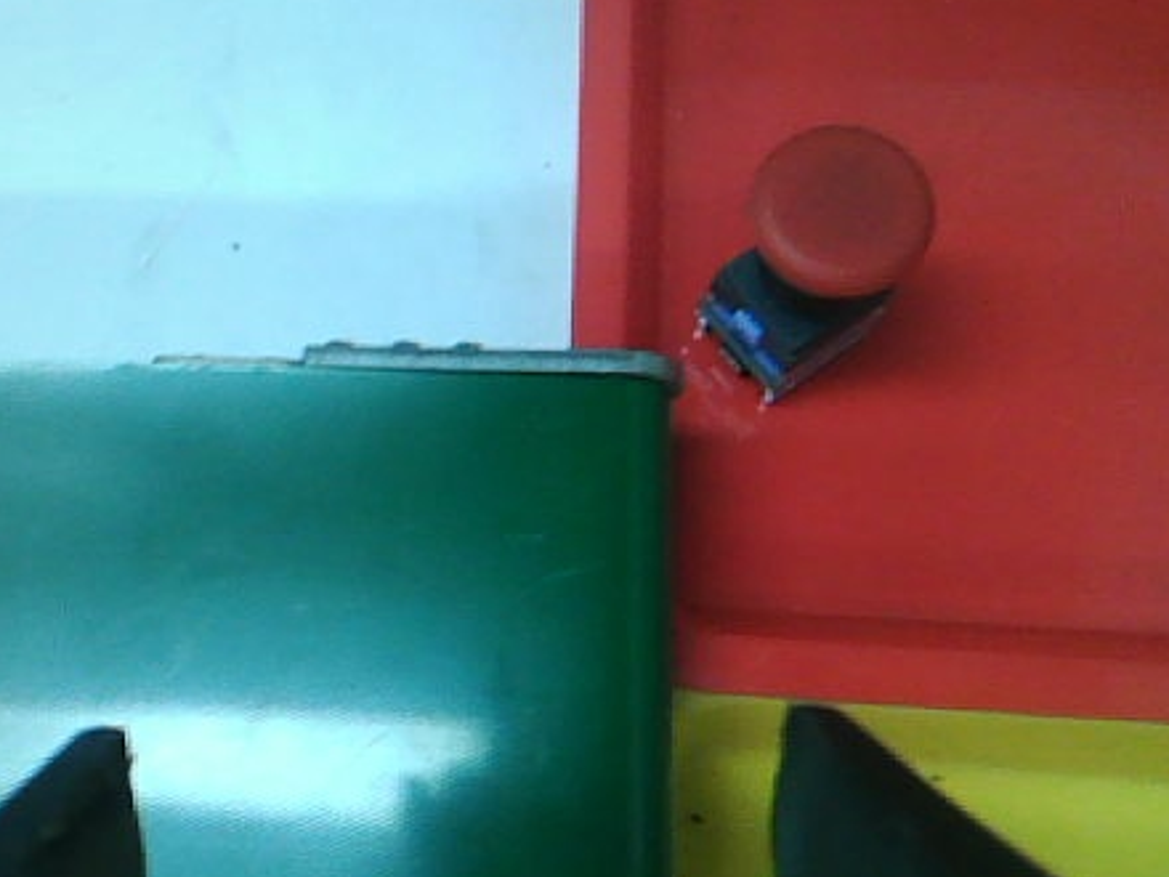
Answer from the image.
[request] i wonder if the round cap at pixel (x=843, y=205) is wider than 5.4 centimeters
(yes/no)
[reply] No.
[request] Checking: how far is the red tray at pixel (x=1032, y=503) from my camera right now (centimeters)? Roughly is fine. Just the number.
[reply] 33
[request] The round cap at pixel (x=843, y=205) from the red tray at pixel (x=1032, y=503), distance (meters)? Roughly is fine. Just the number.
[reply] 0.10
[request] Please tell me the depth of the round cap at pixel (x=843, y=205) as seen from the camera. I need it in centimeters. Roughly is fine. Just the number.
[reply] 28
